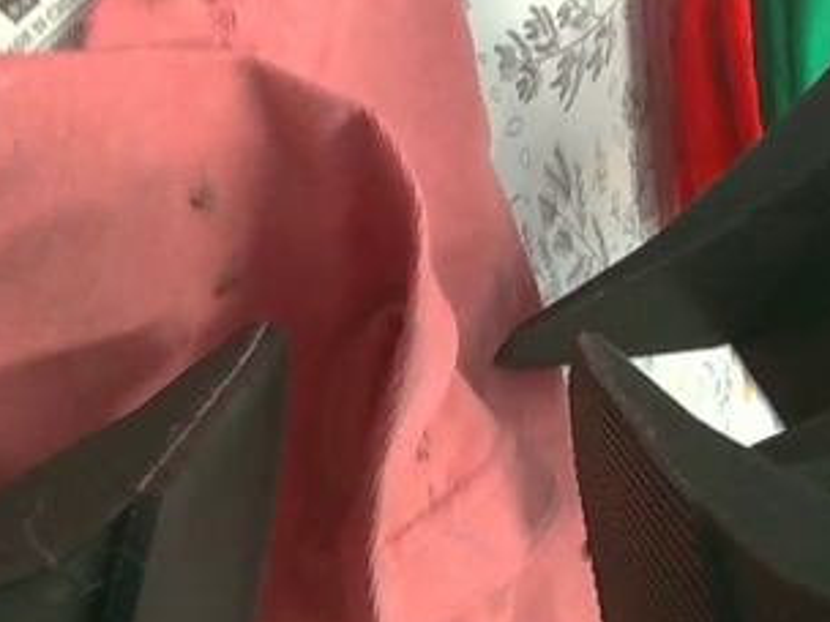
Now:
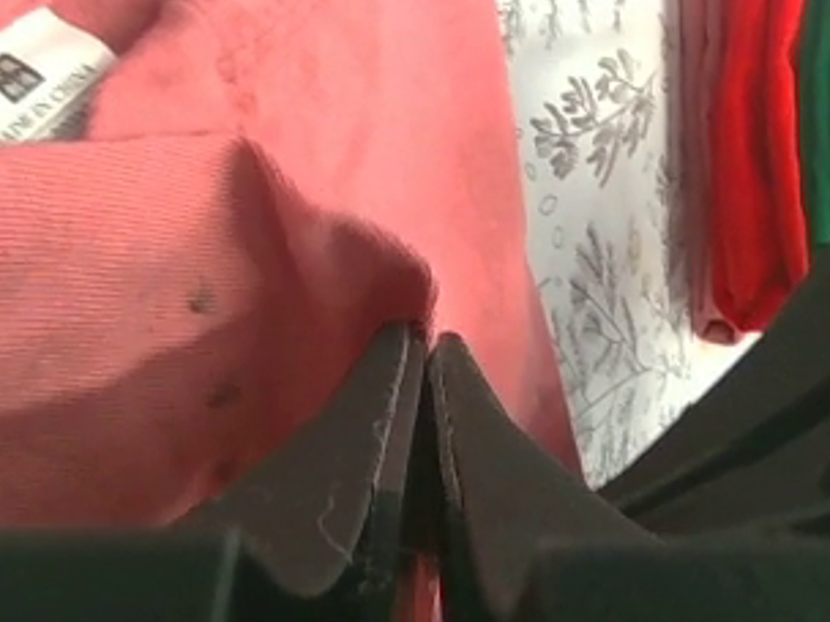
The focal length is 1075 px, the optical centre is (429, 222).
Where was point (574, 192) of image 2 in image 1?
[540, 114]
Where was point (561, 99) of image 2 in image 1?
[523, 27]
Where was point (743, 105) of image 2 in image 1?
[703, 28]
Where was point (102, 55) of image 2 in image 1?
out of view
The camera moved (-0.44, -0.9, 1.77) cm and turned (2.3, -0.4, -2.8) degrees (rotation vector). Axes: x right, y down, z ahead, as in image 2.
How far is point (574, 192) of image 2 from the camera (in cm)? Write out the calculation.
Match in image 1: (540, 114)
Lens distortion: small
Corrected for the turn = (540, 114) rotated by (-2.3, 0.4, 2.8) degrees = (551, 163)
Disparity in y = 163 - 192 = -29 px
Pixels from centre = 163 - 222 = -59 px
Depth = (focal length * move down - pixels from centre * move ahead) / disparity = (1075 * (-0.9) - (-59) * 1.77) / (-29) = (-967.5 - (-104.43)) / (-29) = -863.07 / (-29) = 29.8 cm
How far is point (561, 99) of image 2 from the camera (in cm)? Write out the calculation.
Match in image 1: (523, 27)
Lens distortion: small
Corrected for the turn = (523, 27) rotated by (-2.3, 0.4, 2.8) degrees = (538, 76)
Disparity in x = 538 - 561 = -23 px
Pixels from centre = 538 - 429 = 109 px
Depth = (focal length * move right - pixels from centre * move ahead) / disparity = (1075 * (-0.44) - 109 * 1.77) / (-23) = (-473 - 192.93) / (-23) = -665.93 / (-23) = 29.0 cm
